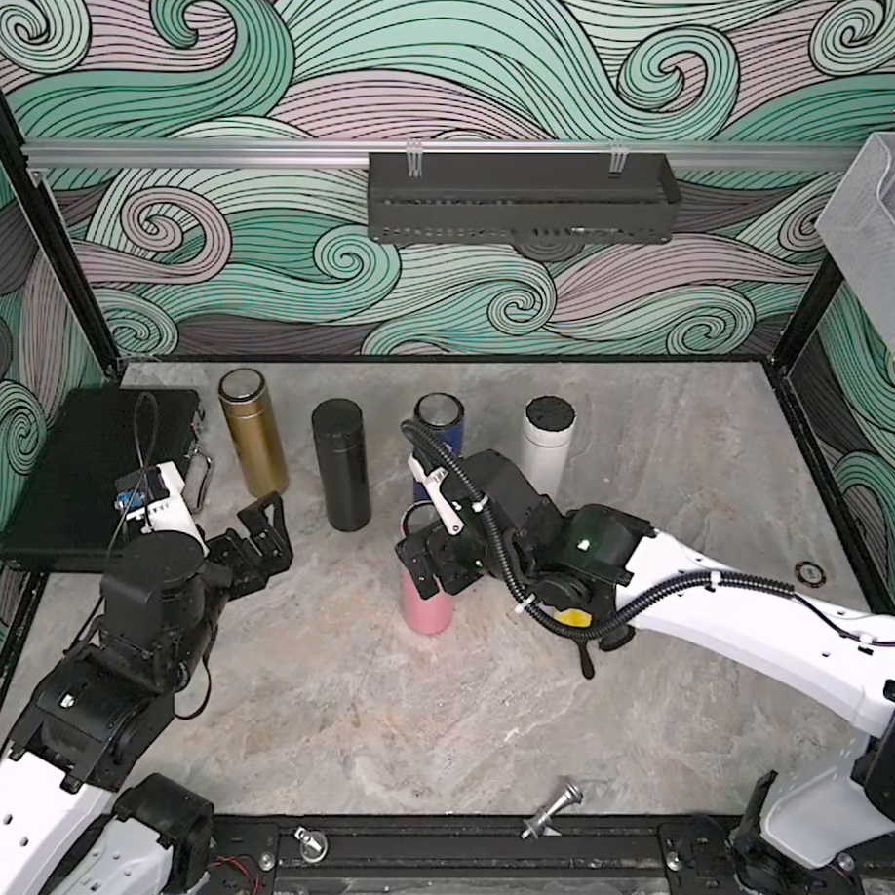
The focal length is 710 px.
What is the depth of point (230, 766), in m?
0.817
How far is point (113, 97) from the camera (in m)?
0.939
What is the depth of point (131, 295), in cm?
118.3
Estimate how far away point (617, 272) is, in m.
1.160
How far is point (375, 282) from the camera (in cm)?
116.5
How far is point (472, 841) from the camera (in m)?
0.772
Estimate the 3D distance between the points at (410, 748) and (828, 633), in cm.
52.5
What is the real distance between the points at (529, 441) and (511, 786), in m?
0.397
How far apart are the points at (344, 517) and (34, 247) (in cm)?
61.0
